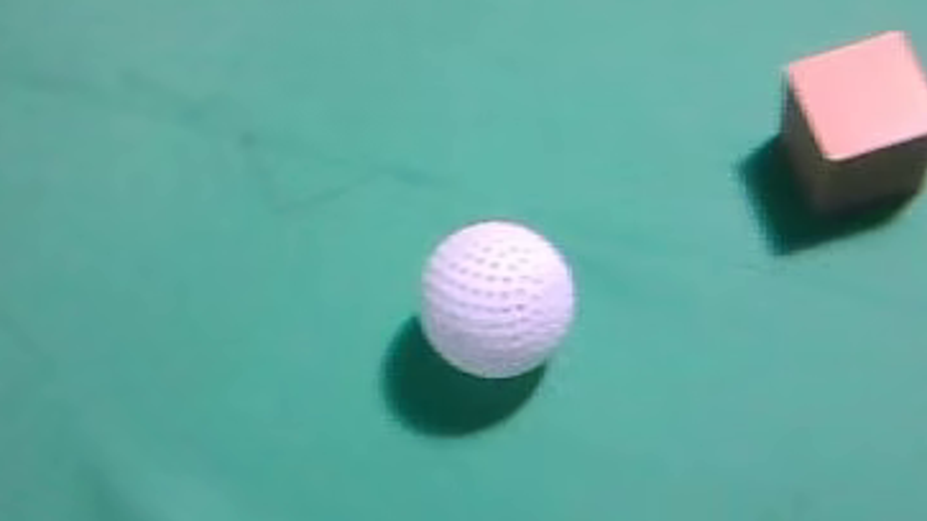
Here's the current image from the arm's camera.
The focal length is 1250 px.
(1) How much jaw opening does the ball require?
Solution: 0.039 m
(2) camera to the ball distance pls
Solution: 0.309 m
